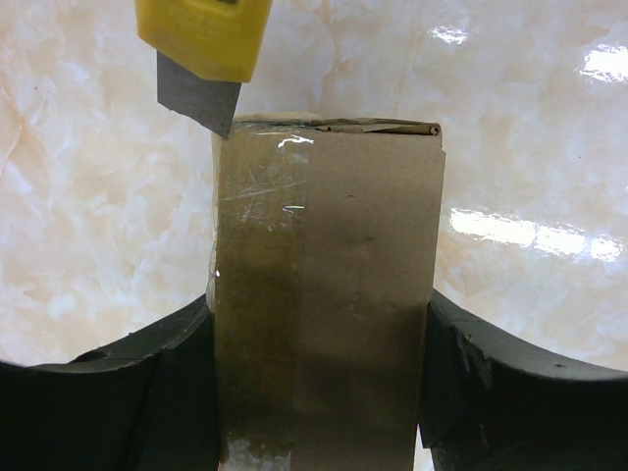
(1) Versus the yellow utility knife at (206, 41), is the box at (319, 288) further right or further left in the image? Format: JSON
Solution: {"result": "right"}
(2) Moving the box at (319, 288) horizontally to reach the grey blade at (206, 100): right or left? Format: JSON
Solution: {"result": "left"}
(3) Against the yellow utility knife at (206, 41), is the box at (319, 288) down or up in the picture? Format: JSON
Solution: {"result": "down"}
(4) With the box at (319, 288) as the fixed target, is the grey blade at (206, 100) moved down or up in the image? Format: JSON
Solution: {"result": "down"}
